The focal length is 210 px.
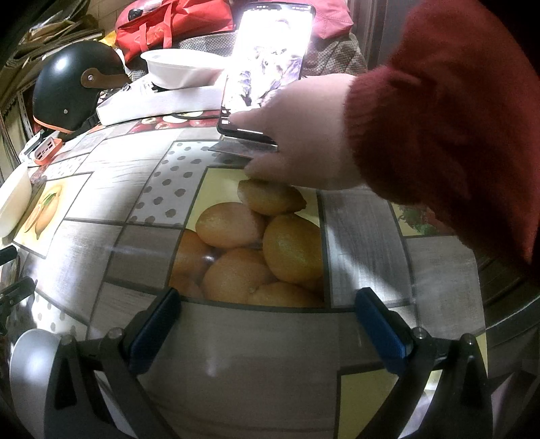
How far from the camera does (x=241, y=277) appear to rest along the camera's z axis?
12.1 centimetres

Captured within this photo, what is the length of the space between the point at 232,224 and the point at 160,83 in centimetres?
25.2

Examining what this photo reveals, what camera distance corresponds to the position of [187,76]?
0.206m

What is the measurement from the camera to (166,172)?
0.584 feet

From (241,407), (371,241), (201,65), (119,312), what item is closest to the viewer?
(241,407)

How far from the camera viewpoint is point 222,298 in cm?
11.3

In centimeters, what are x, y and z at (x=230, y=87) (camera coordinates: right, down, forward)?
(-3.7, -13.8, 16.8)

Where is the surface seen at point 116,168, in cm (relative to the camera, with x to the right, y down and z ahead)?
(-17.4, -6.9, 18.6)

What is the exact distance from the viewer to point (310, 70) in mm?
419

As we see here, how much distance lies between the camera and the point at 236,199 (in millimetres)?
158

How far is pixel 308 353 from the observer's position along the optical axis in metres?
0.094

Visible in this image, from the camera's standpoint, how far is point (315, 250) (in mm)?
132

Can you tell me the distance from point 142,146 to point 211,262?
19.2cm

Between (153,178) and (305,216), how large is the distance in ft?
0.473

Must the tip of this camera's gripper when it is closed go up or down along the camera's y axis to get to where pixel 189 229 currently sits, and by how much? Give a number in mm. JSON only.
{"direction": "up", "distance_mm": 36}

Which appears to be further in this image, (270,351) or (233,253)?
(233,253)

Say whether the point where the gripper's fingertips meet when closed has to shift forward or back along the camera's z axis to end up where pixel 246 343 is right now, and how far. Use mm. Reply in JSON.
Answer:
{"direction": "back", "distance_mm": 32}

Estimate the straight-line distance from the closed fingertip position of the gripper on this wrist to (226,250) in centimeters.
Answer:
3.6

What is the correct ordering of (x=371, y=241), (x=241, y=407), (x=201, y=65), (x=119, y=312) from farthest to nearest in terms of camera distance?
(x=201, y=65) → (x=371, y=241) → (x=119, y=312) → (x=241, y=407)

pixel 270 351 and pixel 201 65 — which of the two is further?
pixel 201 65

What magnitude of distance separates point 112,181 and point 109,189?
0.044ft

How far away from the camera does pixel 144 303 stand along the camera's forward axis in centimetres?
10.7

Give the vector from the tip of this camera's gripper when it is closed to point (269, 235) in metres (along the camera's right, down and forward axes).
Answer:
(0.000, -0.032, 0.010)

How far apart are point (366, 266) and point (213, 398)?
119mm

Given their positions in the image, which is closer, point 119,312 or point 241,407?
point 241,407

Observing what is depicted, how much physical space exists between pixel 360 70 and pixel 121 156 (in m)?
0.581

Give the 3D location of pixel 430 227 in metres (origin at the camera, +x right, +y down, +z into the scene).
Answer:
(0.131, -0.002, 0.130)
